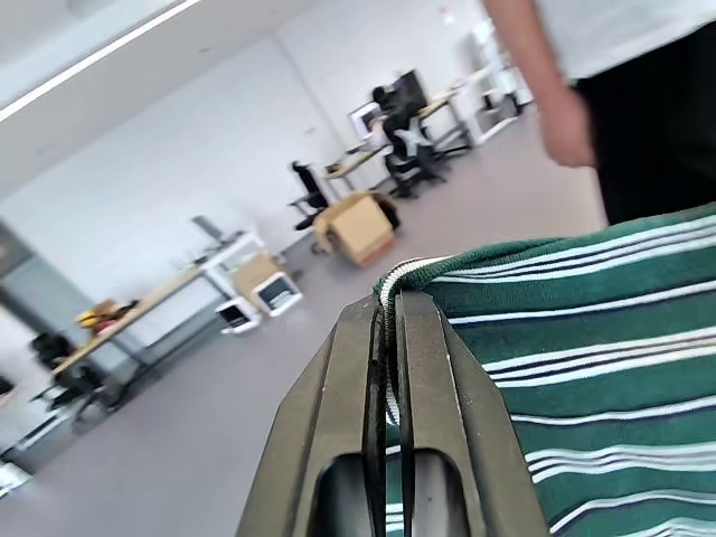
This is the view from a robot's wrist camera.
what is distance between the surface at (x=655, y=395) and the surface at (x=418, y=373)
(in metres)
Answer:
~0.117 metres
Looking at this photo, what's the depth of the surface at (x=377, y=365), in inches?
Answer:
~2.7 inches
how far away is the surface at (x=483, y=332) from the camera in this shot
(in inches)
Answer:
~4.4 inches
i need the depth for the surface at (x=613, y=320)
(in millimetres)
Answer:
~120 millimetres
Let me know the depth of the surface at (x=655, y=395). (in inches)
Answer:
~4.9 inches
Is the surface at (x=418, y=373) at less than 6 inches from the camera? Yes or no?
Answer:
yes
